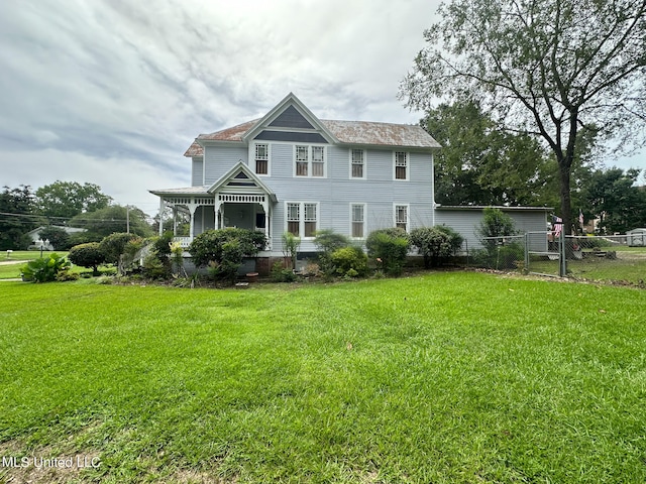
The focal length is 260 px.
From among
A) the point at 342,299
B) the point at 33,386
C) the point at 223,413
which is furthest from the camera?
the point at 342,299

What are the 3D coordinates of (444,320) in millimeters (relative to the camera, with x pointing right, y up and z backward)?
(2128, -1368, -4547)

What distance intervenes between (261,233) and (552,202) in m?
25.9

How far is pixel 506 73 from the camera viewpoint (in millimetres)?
13992

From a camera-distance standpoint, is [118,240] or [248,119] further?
[248,119]

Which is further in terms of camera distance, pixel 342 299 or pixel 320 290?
pixel 320 290

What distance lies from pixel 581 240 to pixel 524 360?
10.8 m

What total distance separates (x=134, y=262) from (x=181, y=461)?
39.5 feet

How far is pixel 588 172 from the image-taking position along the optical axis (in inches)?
1232

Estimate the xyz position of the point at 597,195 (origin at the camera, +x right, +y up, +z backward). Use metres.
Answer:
(36.83, 6.31, -34.94)

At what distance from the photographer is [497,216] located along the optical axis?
12359 millimetres

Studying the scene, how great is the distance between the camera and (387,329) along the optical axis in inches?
168

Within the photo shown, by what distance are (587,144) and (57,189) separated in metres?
86.6

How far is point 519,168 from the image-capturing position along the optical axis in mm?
16359

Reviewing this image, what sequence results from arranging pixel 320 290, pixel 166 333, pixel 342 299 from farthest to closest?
pixel 320 290 → pixel 342 299 → pixel 166 333

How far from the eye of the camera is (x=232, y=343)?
3.68 meters

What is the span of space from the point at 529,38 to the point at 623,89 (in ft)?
18.1

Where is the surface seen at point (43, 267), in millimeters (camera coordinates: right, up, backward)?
(-11911, -1099, -11094)

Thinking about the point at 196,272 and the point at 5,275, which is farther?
the point at 5,275

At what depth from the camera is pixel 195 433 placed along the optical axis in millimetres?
2014

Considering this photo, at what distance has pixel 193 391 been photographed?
8.29 ft

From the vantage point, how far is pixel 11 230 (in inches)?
1713

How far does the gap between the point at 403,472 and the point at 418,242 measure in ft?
36.0
